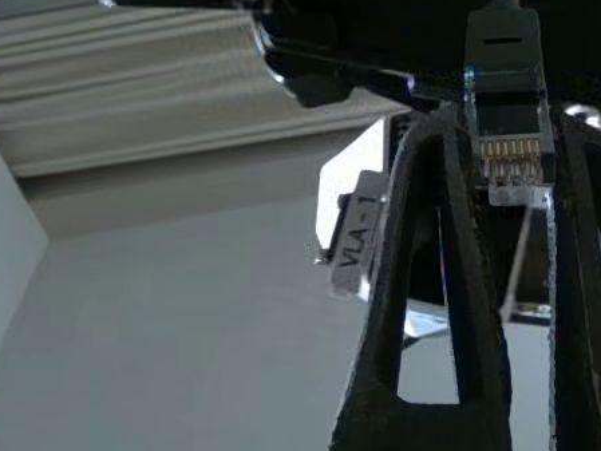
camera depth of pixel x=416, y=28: 0.223 metres
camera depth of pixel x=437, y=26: 0.221 metres
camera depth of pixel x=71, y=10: 3.076 metres
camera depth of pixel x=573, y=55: 0.211 metres
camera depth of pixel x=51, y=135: 3.296 metres
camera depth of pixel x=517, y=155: 0.113 metres
